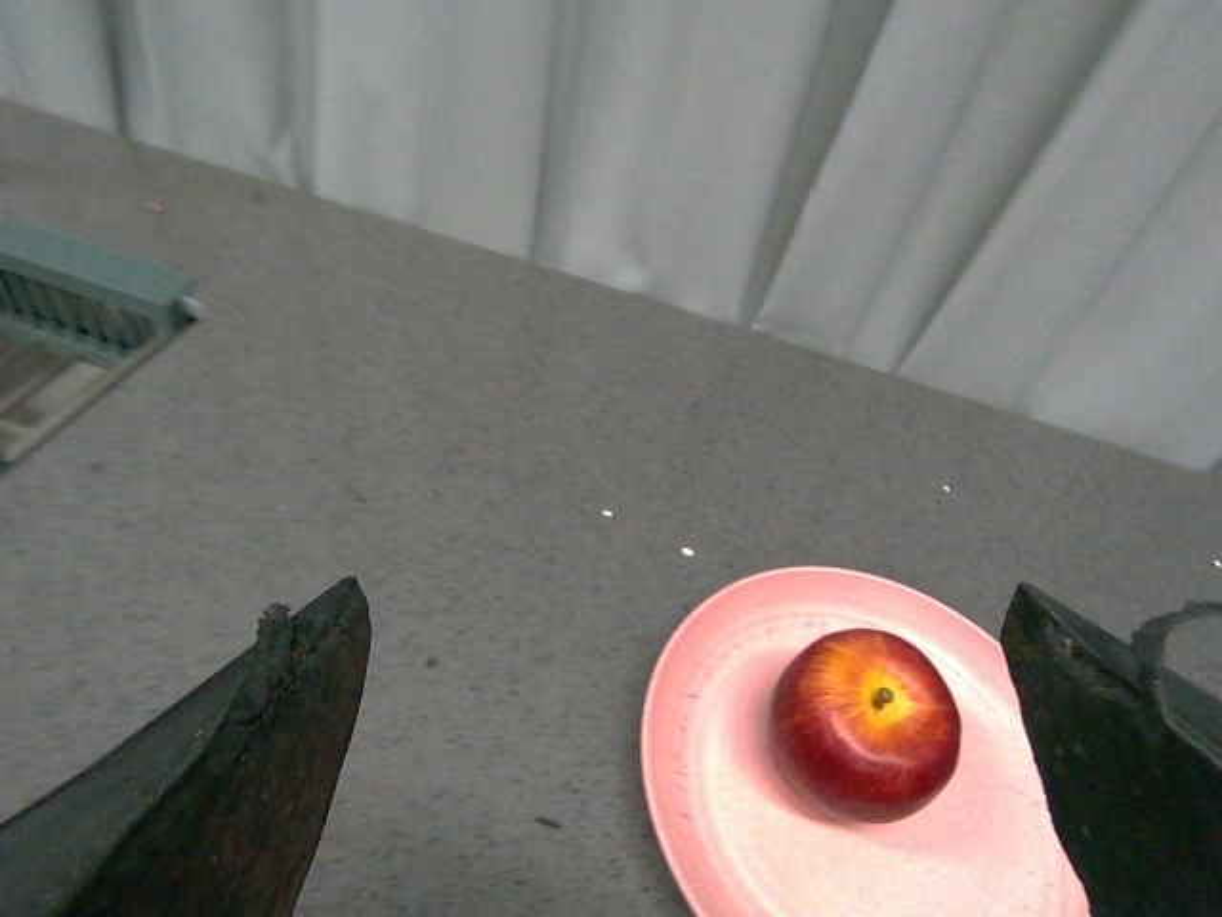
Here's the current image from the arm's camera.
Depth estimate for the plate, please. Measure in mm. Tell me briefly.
The depth of the plate is 344 millimetres.

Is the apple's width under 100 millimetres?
yes

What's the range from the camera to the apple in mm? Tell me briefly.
From where the picture was taken, the apple is about 311 millimetres away.

